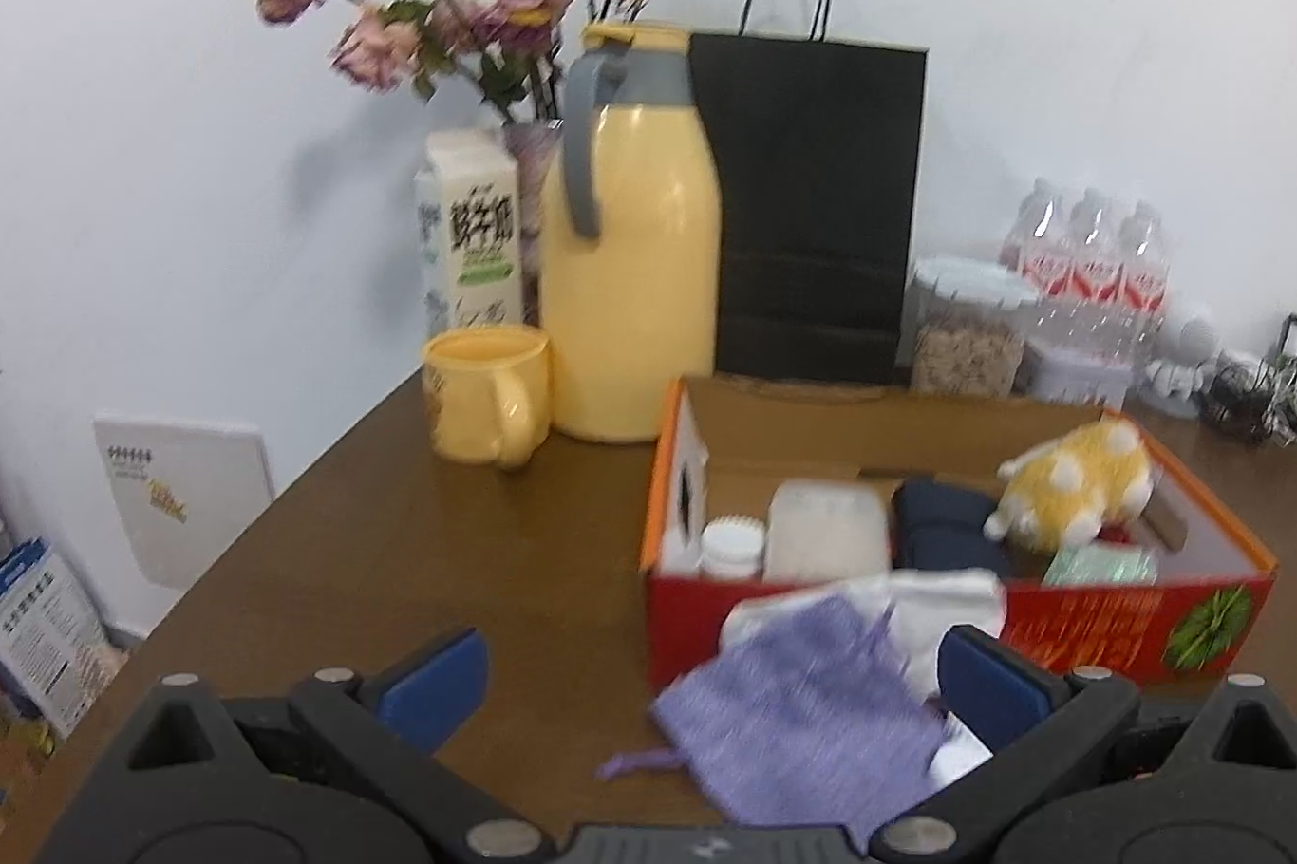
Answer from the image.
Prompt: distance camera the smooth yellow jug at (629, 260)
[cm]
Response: 48.2 centimeters

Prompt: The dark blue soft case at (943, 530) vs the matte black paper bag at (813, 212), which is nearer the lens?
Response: the dark blue soft case

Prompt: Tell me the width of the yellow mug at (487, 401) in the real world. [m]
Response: 0.095 meters

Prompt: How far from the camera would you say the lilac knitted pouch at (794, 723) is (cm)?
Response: 27.2 centimeters

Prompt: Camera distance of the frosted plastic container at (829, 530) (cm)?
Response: 36.7 centimeters

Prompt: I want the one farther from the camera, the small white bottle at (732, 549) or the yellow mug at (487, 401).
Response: the yellow mug

